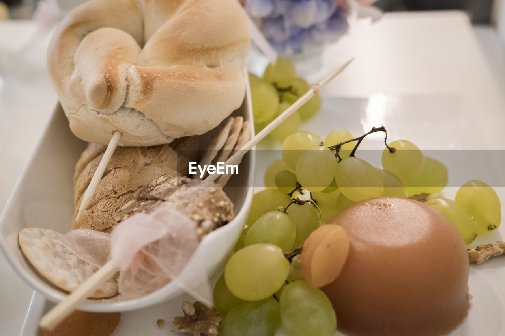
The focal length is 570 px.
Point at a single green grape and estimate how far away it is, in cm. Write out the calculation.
Position in the image: (256, 271)
Opposite edges: (227, 285), (285, 258)
Apparent size = √((285 − 227)² + (285 − 258)²) = 64 px
True size ≈ 2.3 cm
Distance from the camera = focal length × true size / apparent size = 570 × 2.3 / 64 = 20.5 cm
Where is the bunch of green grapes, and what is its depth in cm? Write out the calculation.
Position in the image: (326, 195)
Opposite edges: (214, 296), (432, 158)
Apparent size = √((432 − 214)² + (296 − 158)²) = 258 px
True size ≈ 10.5 cm
Distance from the camera = focal length × true size / apparent size = 570 × 10.5 / 258 = 23.2 cm
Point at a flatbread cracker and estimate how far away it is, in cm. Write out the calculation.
Position in the image: (60, 262)
Opposite edges: (19, 234), (110, 296)
Apparent size = √((110 − 19)² + (296 − 234)²) = 110 px
True size ≈ 3.9 cm
Distance from the camera = focal length × true size / apparent size = 570 × 3.9 / 110 = 20.2 cm
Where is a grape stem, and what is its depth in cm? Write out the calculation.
Position in the image: (359, 142)
Opposite edges: (330, 150), (387, 135)
Apparent size = √((387 − 330)² + (150 − 135)²) = 59 px
True size ≈ 2.5 cm
Distance from the camera = focal length × true size / apparent size = 570 × 2.5 / 59 = 24.2 cm
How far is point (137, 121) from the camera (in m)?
0.223
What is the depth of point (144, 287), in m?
0.194
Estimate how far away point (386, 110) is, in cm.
32.5
